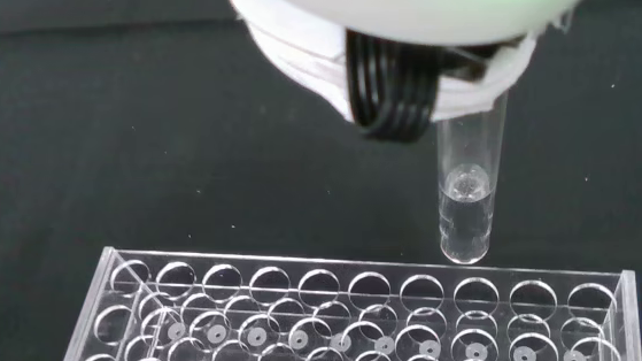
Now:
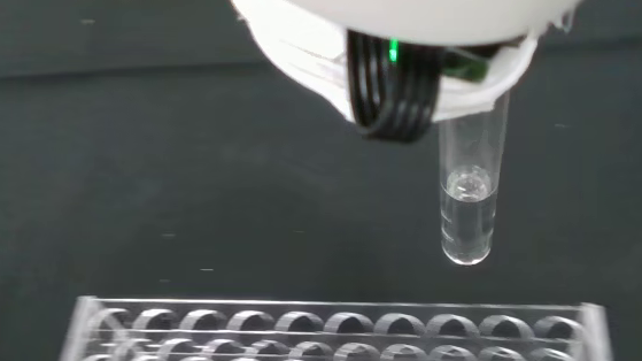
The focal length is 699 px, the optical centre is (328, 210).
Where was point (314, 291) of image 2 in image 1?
[335, 248]
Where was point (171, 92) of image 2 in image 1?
[200, 45]
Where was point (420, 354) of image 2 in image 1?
[441, 317]
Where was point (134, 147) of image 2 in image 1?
[161, 100]
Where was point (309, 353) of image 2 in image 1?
[329, 313]
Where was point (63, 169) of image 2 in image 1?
[91, 121]
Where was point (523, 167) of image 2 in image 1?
[560, 127]
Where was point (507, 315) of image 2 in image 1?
[537, 280]
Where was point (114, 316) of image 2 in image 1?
[134, 268]
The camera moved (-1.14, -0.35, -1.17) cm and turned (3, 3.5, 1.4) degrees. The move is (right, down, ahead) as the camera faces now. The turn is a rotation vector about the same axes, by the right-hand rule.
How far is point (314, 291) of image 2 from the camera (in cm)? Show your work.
Match in image 1: (335, 248)
Lens distortion: small
Corrected for the turn = (335, 248) rotated by (-3, -3.5, -1.4) degrees = (294, 285)
Shift in x = 294 - 314 = -20 px
Pixels from centre = 294 - 328 = -34 px
Depth = (focal length * move right - pixels from centre * move ahead) / shift = (699 * (-1.14) - (-34) * (-1.17)) / (-20) = (-796.86 - 39.78) / (-20) = -836.64 / (-20) = 41.8 cm
